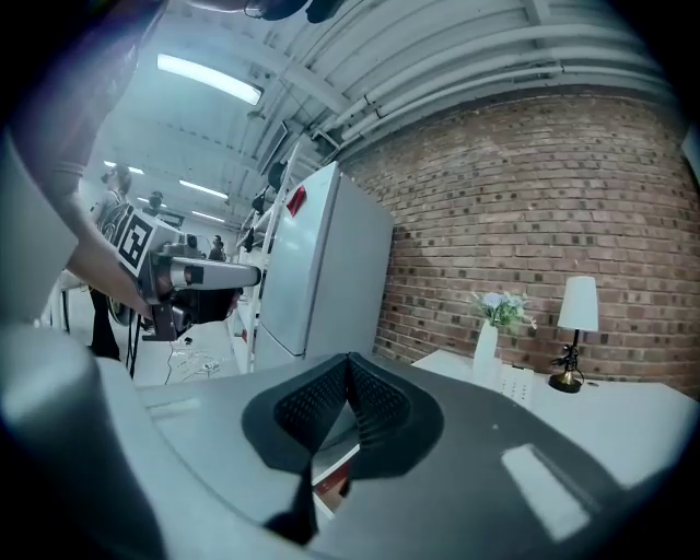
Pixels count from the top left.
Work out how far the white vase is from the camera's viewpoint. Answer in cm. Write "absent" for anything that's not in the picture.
It's about 47.9 cm away.
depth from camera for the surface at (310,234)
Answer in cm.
I'd estimate 66.5 cm.
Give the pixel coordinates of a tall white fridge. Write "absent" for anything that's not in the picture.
(328,264)
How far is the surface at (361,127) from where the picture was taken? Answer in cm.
Somewhere near 123.4 cm.
